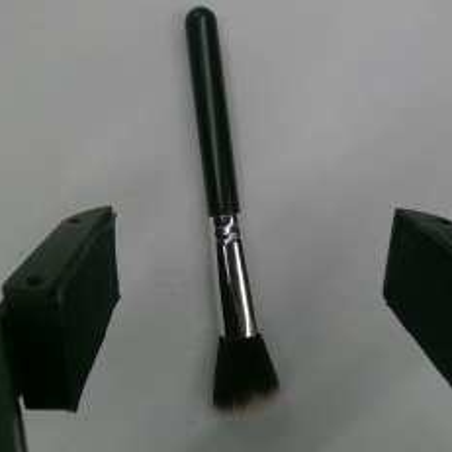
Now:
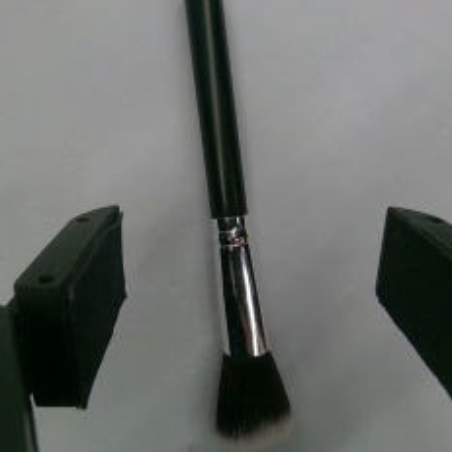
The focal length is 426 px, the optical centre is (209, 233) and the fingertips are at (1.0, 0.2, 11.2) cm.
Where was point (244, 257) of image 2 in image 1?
[237, 250]
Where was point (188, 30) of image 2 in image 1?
[188, 52]
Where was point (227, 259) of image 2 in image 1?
[223, 252]
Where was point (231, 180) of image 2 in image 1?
[226, 183]
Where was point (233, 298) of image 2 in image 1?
[228, 286]
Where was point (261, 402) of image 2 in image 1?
[252, 377]
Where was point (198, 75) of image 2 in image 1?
[196, 91]
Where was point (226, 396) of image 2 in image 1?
[221, 373]
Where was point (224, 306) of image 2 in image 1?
[220, 294]
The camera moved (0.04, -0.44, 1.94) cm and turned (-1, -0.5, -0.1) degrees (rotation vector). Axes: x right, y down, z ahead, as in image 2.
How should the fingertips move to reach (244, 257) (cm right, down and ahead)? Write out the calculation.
Match in image 1: (237, 250)
Lens distortion: small
Without the rotation = (237, 250) rotated by (1, 0.5, 0.1) degrees = (241, 243)
Shift in y = 243 - 257 = -14 px
Pixels from centre = 243 - 233 = 10 px
Depth = (focal length * move down - pixels from centre * move ahead) / shift = (426 * (-0.44) - 10 * 1.94) / (-14) = (-187.44 - 19.4) / (-14) = -206.84 / (-14) = 14.8 cm
Right of the camera = (x - centre x) * depth / focal length = (244 - 209) * 14.8 / 426 = 1.2 cm
Down from the camera = (y - centre y) * depth / focal length = (257 - 233) * 14.8 / 426 = 0.8 cm
From the fingertips = (right, down, depth) - fingertips = (1.2, 0.8, 14.8) - (1.0, 0.2, 11.2) = (0.2, 0.6, 3.6) cm
Would the fingertips close on that exact spot? no
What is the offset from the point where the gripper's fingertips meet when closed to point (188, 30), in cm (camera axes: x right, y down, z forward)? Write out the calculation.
Match in image 1: (188, 52)
Lens distortion: small
Without the rotation = (188, 52) rotated by (1, 0.5, 0.1) degrees = (192, 43)
Shift in y = 43 - 30 = 13 px
Pixels from centre = 43 - 233 = -190 px
Depth = (focal length * move down - pixels from centre * move ahead) / shift = (426 * (-0.44) - (-190) * 1.94) / 13 = (-187.44 - (-368.6)) / 13 = 181.16 / 13 = 13.9 cm
Right of the camera = (x - centre x) * depth / focal length = (188 - 209) * 13.9 / 426 = -0.7 cm
Down from the camera = (y - centre y) * depth / focal length = (30 - 233) * 13.9 / 426 = -6.6 cm
From the fingertips = (right, down, depth) - fingertips = (-0.7, -6.6, 13.9) - (1.0, 0.2, 11.2) = (-1.7, -6.8, 2.7) cm
Would the fingertips close on that exact spot? no
